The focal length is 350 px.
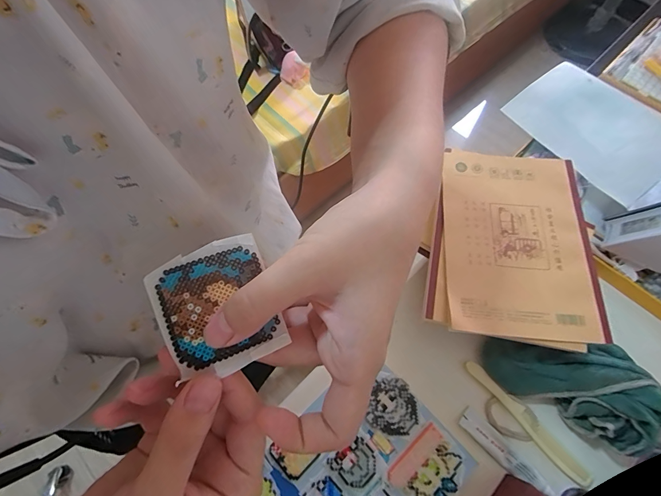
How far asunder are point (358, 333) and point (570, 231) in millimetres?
445

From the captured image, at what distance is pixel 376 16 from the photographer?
230 mm

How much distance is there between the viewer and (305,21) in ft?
0.752

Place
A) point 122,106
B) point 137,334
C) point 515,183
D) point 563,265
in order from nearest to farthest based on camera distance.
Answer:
point 122,106, point 137,334, point 563,265, point 515,183

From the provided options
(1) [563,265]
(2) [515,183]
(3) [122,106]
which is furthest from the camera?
(2) [515,183]

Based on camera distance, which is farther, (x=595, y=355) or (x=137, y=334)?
(x=595, y=355)

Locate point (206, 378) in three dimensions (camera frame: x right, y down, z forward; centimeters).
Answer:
(-5.6, 5.9, 15.7)

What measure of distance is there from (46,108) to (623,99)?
75.4cm

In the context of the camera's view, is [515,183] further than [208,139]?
Yes

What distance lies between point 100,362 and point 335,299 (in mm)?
202

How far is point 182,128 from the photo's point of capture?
0.184m

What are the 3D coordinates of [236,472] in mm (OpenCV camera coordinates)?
(-46, 109, 169)

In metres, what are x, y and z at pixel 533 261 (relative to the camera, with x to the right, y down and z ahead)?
(0.263, 0.018, 0.450)

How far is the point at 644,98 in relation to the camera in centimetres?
63.8

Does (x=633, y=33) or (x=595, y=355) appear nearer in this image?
(x=595, y=355)

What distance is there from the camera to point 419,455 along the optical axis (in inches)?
16.06

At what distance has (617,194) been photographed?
50.2cm

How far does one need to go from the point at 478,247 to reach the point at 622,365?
0.209 m

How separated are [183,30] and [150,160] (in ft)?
0.210

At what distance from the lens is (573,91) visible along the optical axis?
55.6cm

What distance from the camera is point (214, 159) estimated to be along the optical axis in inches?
8.26

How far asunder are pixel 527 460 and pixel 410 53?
470 millimetres

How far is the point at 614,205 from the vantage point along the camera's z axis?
1.650ft
